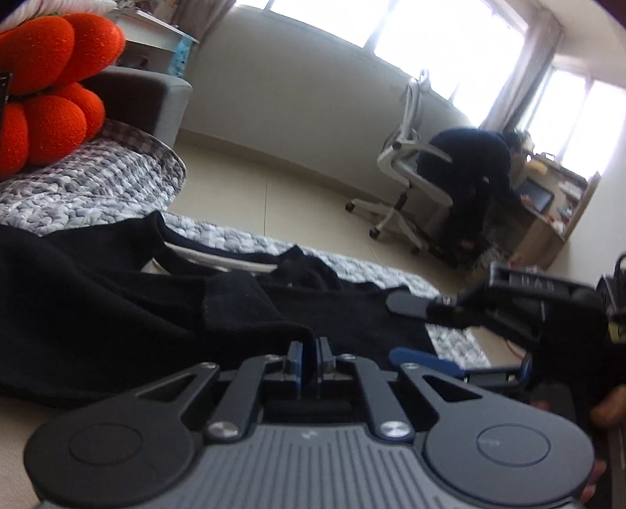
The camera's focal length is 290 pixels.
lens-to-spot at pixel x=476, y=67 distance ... 1.63 m.
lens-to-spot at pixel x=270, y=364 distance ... 0.10 m.
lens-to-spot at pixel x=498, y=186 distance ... 1.44 m.
